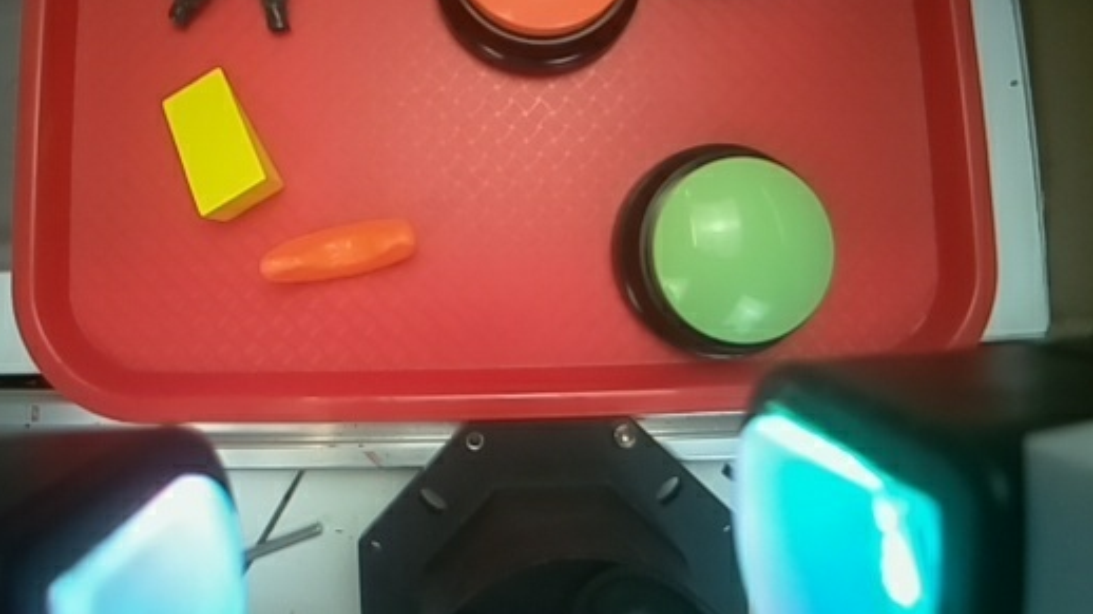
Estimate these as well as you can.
Is the yellow wedge skinnier than 0.056 metres?
a: No
b: Yes
b: Yes
Relative position in the image: is the yellow wedge right or left of the pale green domed button?
a: left
b: right
a: left
From the red tray at (488, 359), in which camera directions and by how much does the yellow wedge at (220, 144) lie? Left/right, up/down, forward/back please.
a: 0.108 metres to the left, 0.088 metres up, 0.008 metres back
b: 0.108 metres to the left, 0.088 metres down, 0.008 metres back
c: 0.108 metres to the right, 0.088 metres up, 0.008 metres back
d: 0.108 metres to the right, 0.088 metres down, 0.008 metres back
a: 0.108 metres to the left, 0.088 metres up, 0.008 metres back
To get to the pale green domed button, what vertical direction in the photo does the yellow wedge need to move in?
a: down
b: up
a: down
